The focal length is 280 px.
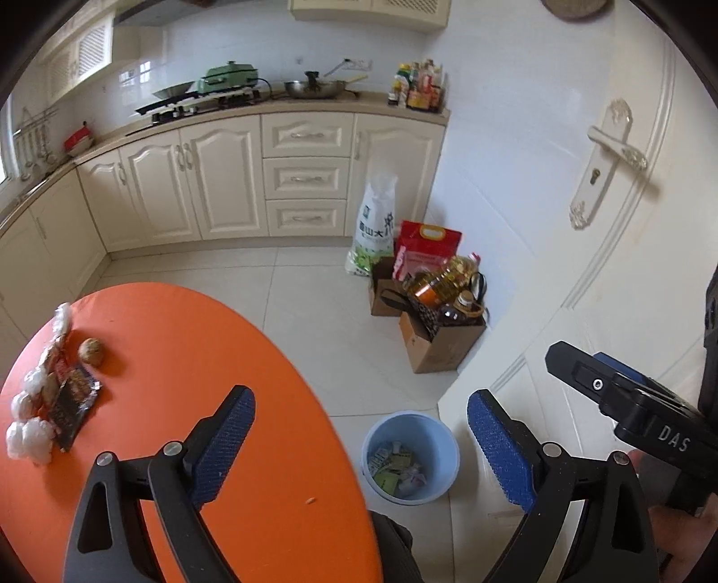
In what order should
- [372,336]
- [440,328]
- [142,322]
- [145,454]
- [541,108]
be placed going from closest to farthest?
[145,454]
[142,322]
[541,108]
[440,328]
[372,336]

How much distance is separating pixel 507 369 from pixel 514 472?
1.829ft

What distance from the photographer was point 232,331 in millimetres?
252

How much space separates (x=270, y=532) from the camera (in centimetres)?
14.2

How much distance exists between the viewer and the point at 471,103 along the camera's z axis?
0.758 metres

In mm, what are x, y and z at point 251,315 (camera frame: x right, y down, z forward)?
(-458, 8, 1125)

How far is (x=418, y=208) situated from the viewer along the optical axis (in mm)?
1347

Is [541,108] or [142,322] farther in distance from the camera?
[541,108]

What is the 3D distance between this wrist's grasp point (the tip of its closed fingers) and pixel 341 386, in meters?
0.865

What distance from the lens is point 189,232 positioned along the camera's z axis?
4.217 feet

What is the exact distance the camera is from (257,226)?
1337 millimetres

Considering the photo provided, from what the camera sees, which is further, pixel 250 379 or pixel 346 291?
pixel 346 291

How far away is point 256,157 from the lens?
1.056m

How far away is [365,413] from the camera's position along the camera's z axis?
35.62 inches

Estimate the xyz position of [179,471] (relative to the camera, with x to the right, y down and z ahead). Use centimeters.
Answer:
(-5.4, 4.8, 6.1)

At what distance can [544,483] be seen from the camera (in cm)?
5.6

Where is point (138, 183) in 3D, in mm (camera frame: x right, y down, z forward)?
(-1142, -671, 986)

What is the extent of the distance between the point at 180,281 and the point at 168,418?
1.293 meters

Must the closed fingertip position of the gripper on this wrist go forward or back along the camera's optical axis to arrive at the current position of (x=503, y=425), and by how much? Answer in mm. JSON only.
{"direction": "back", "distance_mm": 44}

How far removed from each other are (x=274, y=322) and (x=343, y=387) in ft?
1.310

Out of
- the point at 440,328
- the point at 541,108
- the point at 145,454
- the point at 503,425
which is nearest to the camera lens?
the point at 503,425

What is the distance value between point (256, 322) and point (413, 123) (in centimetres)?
109.2

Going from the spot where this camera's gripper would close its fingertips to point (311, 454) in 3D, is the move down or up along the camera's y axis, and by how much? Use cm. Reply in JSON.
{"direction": "down", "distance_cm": 6.9}

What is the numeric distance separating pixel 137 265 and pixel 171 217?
394 millimetres

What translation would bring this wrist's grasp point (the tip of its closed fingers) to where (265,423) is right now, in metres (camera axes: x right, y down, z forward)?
(-0.074, 0.051, 0.068)

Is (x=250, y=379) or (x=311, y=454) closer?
(x=311, y=454)

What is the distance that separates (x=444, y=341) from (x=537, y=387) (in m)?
0.471
